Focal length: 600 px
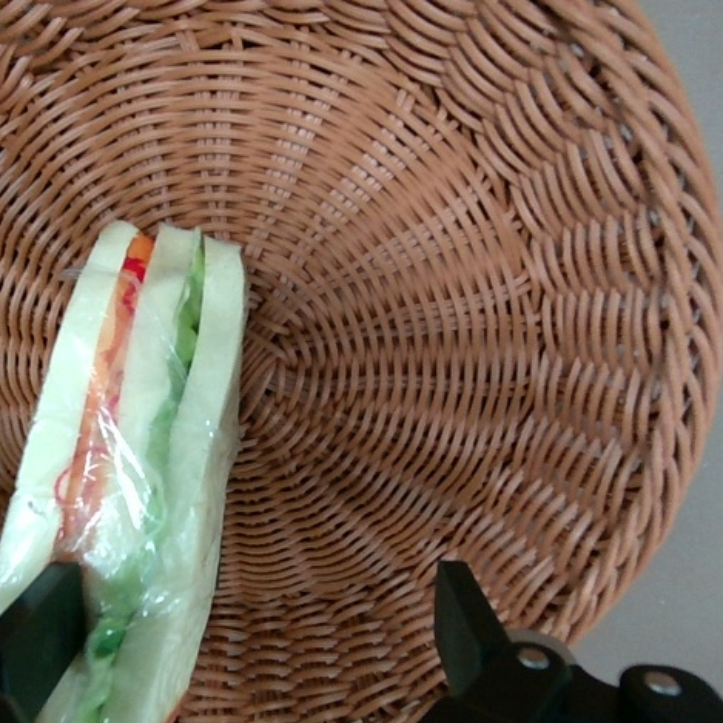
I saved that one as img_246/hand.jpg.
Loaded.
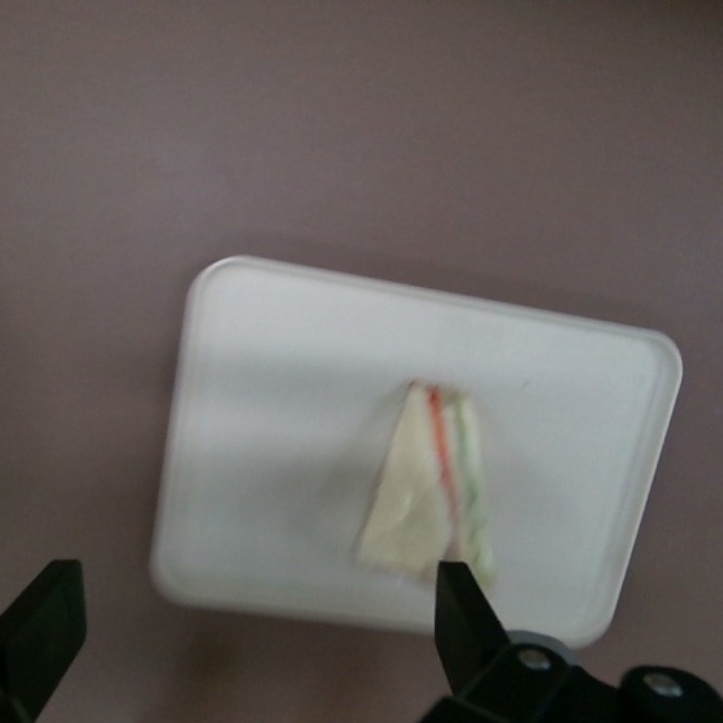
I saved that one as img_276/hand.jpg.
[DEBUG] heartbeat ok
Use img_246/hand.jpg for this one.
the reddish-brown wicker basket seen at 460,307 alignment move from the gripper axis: Right by 65 mm, up by 69 mm.
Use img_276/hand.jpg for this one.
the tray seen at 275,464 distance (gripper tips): 290 mm.
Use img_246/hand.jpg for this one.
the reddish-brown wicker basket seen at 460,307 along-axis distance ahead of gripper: 55 mm.
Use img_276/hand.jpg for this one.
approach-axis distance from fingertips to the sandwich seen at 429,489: 249 mm.
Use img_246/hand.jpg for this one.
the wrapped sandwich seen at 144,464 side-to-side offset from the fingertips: Left by 27 mm.
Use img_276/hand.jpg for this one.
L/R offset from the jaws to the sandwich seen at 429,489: Right by 98 mm.
